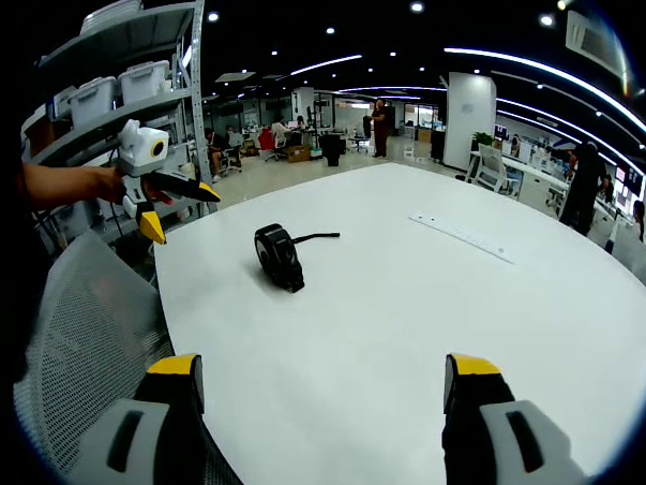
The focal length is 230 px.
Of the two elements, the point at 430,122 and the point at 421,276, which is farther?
the point at 430,122

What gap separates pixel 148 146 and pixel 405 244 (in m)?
0.490

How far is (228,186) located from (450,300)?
384.1 cm

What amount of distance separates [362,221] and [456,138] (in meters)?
5.529

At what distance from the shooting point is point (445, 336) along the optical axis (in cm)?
24.8

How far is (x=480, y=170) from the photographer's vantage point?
2.361m

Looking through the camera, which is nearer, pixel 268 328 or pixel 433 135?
pixel 268 328

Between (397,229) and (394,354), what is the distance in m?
0.323

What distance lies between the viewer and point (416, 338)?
0.826 feet

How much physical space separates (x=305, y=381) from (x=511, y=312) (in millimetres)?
328

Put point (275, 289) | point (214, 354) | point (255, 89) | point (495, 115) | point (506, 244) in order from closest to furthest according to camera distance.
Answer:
point (214, 354) → point (275, 289) → point (506, 244) → point (495, 115) → point (255, 89)

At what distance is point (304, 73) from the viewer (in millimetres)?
5126

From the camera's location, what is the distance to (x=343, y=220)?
543 millimetres

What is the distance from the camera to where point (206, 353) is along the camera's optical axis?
0.782 ft

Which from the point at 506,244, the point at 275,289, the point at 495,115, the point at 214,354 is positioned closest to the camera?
the point at 214,354

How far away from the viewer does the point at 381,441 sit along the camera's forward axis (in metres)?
0.147

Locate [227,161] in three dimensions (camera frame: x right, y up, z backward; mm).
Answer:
(-1913, 1636, -4071)

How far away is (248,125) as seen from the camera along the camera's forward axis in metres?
5.450

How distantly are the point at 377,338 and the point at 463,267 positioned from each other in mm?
237

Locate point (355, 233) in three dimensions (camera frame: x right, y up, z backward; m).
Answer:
(0.070, 0.020, -0.489)

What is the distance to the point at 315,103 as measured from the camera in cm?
532.7

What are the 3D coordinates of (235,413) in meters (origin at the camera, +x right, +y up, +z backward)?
(-0.093, -0.177, -0.173)

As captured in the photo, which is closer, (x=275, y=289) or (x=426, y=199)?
(x=275, y=289)
